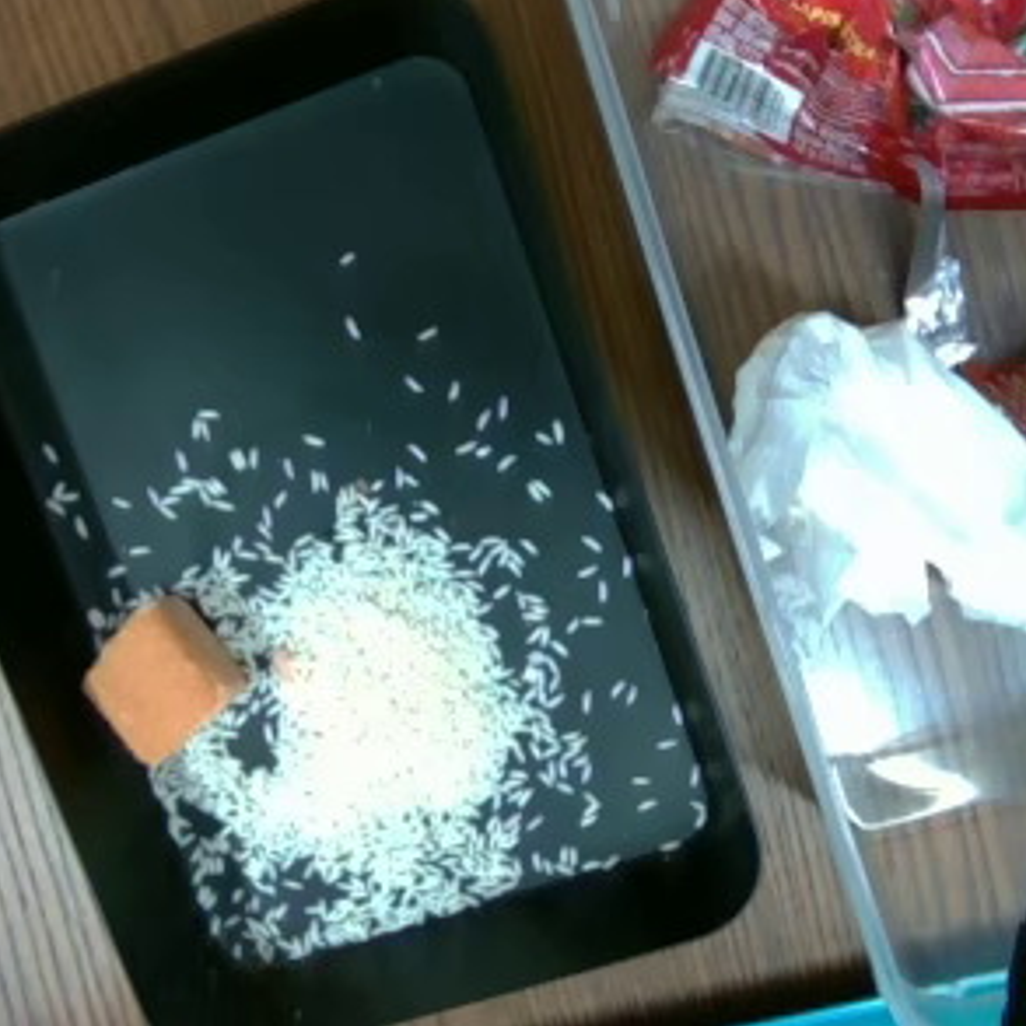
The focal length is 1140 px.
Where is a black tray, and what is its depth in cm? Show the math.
Location: (36, 239)
Endpoints: (134, 78), (499, 992)
Size in the image = √((499 − 134)² + (992 − 78)²) = 984 px
Physical size ≈ 27.6 cm
Distance = focal length × physical size ÷ size in the image = 1140 × 27.6 ÷ 984 = 32.0 cm
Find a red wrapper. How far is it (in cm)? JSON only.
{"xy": [800, 29], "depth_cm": 29.8}
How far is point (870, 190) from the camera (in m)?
0.318
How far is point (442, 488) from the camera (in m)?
0.339
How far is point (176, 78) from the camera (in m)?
0.302
